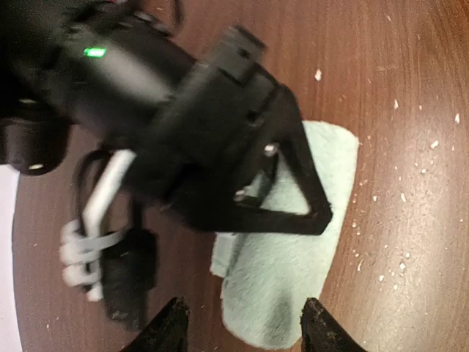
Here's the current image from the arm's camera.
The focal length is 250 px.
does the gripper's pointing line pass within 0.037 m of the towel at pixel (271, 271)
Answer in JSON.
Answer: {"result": true}
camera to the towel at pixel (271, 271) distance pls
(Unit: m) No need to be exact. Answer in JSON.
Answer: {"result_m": 0.13}
